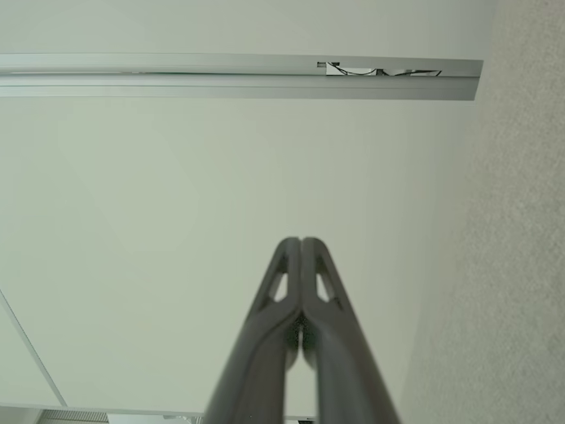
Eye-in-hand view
viewer distance to point <375, 61> (m): 0.627
distance point <343, 148> to point <245, 46> (m): 0.233
point <245, 46> camera depth (m): 0.631
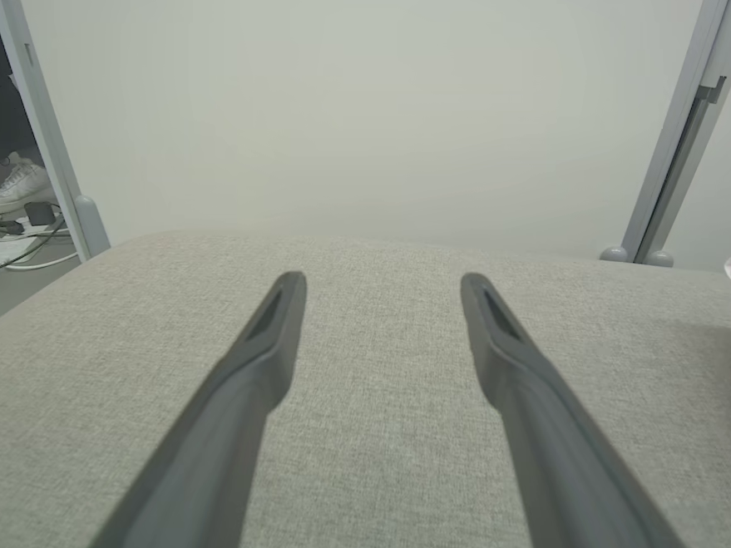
viewer distance to point <388, 187> (m): 0.673
distance point <719, 515> to point <32, 305> (m): 0.461
point <32, 305> camera depth (m): 0.339
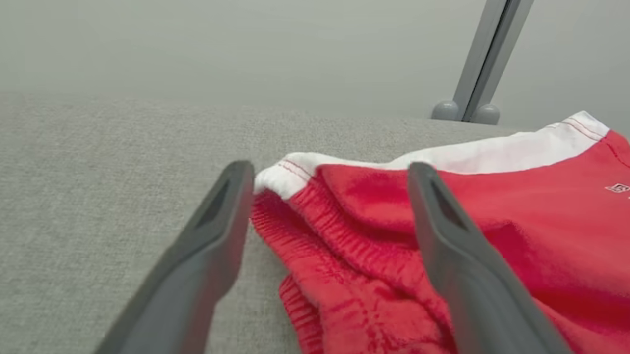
viewer distance to point <119, 143> (m): 0.274
distance point <539, 49> to point <268, 328> (m): 0.598
point <245, 124> camera depth (m): 0.311
